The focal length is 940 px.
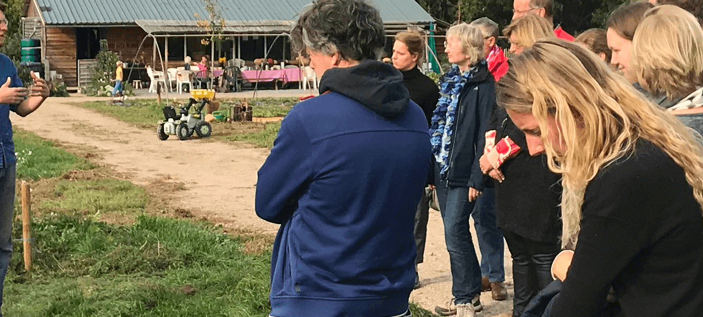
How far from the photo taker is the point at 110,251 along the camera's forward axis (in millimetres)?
6996

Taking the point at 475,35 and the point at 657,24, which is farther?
the point at 475,35

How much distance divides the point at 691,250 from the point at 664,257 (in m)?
0.07

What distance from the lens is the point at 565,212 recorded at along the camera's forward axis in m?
2.31

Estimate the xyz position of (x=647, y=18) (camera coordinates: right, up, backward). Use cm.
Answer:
(86, 40, -274)

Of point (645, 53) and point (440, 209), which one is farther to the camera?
point (440, 209)

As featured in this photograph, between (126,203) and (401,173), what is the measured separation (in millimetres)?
7211

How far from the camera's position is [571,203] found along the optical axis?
2.27 metres

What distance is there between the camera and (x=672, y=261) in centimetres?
215

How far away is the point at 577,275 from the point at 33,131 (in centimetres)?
1708

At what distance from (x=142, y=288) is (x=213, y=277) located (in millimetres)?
497

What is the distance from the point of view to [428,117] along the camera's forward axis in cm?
606

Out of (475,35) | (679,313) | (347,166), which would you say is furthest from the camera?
(475,35)

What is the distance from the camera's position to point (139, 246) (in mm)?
7178

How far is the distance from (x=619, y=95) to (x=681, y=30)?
1.92ft

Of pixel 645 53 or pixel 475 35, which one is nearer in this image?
pixel 645 53

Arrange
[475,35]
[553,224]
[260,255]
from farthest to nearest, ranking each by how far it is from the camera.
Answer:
1. [260,255]
2. [475,35]
3. [553,224]

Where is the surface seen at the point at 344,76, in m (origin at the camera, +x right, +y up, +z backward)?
(-0.02, 0.23, -2.66)

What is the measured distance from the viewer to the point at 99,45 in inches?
1322

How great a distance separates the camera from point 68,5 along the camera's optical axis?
32928 mm

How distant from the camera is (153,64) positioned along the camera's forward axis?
109ft

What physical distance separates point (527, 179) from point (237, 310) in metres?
1.97

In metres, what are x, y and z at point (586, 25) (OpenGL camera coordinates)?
(12.18, 6.90, -49.02)
